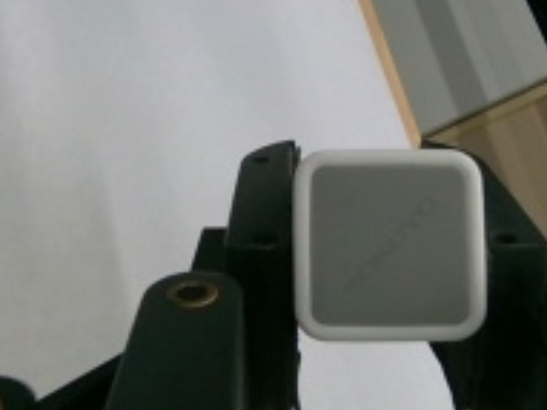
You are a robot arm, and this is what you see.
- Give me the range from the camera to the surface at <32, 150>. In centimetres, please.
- I'd say 17 cm.
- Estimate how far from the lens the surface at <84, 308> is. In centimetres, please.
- It's 17 cm away.
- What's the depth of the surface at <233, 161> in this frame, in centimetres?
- 25 cm, roughly.
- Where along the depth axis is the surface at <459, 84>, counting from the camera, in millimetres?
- Roughly 1395 mm.
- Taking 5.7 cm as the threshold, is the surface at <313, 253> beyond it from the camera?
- Yes.
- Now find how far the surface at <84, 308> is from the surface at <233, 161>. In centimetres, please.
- Around 10 cm.
